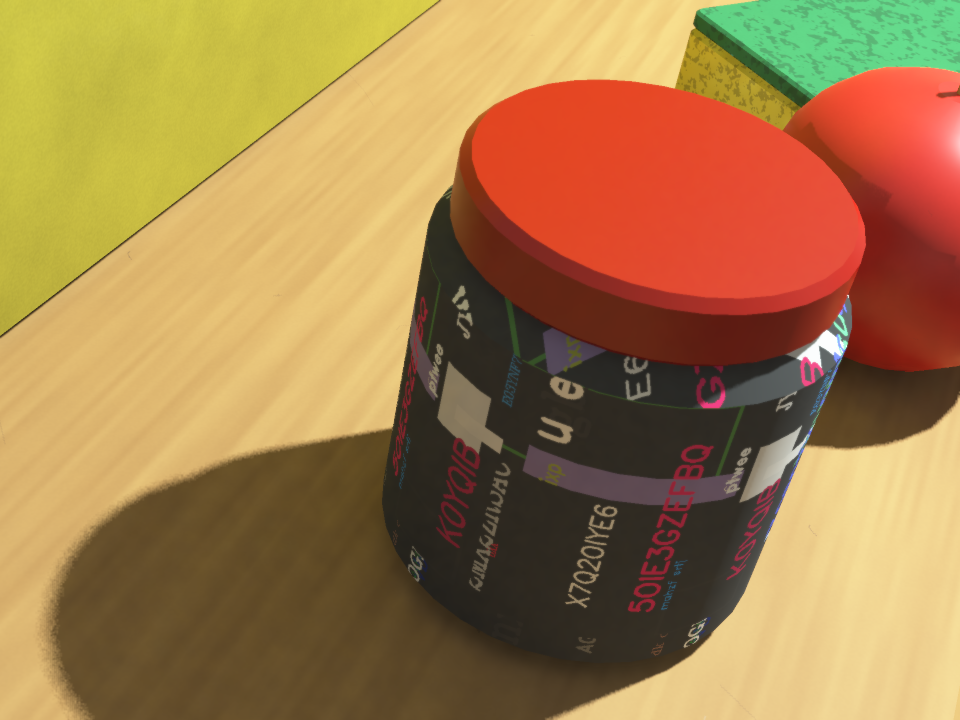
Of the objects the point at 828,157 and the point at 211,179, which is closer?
the point at 828,157

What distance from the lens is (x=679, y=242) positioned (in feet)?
0.843

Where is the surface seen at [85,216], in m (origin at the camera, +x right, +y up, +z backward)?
(-0.098, 0.036, -0.362)

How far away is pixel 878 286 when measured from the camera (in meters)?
0.360

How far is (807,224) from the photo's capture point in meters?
0.269

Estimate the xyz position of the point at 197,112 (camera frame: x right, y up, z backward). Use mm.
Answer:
(-76, 67, -394)

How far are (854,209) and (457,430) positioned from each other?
0.086m

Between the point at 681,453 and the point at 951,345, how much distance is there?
13.8 centimetres

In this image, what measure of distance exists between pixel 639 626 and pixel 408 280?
14.0cm

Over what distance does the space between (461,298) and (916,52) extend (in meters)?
0.275

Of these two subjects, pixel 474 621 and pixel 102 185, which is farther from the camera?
pixel 102 185

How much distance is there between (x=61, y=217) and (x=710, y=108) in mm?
158

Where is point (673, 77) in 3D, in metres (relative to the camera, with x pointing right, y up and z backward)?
(0.069, 0.100, -0.518)

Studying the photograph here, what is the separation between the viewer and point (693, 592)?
29.0 centimetres

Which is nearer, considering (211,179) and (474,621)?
(474,621)

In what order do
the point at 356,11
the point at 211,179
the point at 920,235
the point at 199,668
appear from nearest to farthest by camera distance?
the point at 199,668
the point at 920,235
the point at 211,179
the point at 356,11

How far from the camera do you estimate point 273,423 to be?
1.130 ft

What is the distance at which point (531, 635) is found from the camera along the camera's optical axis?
0.293 meters

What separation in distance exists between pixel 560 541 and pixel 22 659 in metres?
0.106

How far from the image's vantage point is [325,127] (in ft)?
1.483

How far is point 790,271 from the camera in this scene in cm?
25.6

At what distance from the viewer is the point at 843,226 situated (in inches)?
10.66

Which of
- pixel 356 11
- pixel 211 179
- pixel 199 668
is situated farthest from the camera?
pixel 356 11
